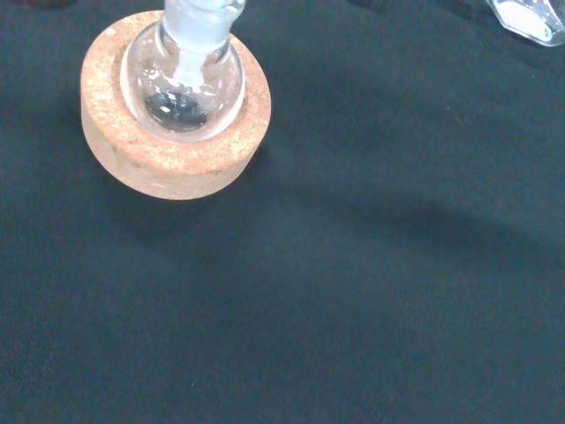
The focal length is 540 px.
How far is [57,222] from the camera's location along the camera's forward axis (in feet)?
0.710

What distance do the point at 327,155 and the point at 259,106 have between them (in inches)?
2.10

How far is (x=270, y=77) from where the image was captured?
0.910ft

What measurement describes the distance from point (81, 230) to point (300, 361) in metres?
0.105

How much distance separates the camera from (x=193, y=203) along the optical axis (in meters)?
0.239

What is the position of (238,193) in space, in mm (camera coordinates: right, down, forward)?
(-21, -9, 248)

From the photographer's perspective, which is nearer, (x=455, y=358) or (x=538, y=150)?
(x=455, y=358)

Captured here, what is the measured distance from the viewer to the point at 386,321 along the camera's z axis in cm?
25.1

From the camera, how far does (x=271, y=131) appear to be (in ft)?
0.873

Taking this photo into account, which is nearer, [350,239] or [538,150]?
[350,239]

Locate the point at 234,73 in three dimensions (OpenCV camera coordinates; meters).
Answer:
(-0.020, -0.056, 0.217)

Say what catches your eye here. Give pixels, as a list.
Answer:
- cork ring (177, 124)

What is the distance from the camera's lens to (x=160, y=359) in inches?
8.32

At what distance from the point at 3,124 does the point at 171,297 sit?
9.9 centimetres

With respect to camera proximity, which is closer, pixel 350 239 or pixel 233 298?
pixel 233 298

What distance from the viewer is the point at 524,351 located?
27.1cm

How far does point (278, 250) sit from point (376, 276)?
5.0 centimetres

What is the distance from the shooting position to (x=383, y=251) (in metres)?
0.263
